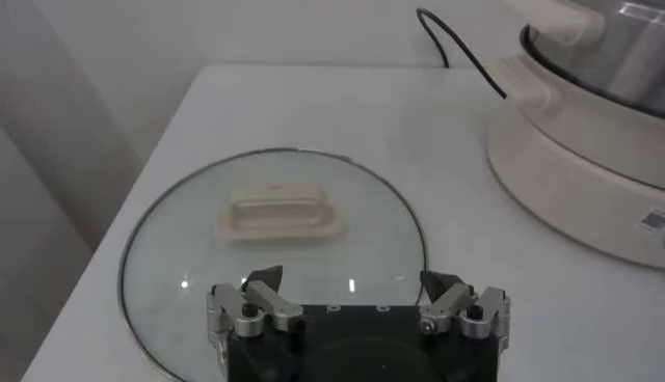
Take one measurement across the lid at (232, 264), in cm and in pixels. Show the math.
True size ~ 29.0 cm
Edges: (120, 308), (403, 199)
Apparent size = sqrt((403 - 120)**2 + (308 - 199)**2) = 303 px
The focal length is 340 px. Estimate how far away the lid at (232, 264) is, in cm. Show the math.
Depth = focal length * true size / apparent size = 340 * 29.0 / 303 = 32.5 cm
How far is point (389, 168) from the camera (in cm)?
43.7
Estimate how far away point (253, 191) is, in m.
0.306
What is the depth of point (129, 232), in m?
0.341
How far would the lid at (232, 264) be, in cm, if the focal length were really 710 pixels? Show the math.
Depth = focal length * true size / apparent size = 710 * 29.0 / 303 = 68.0 cm
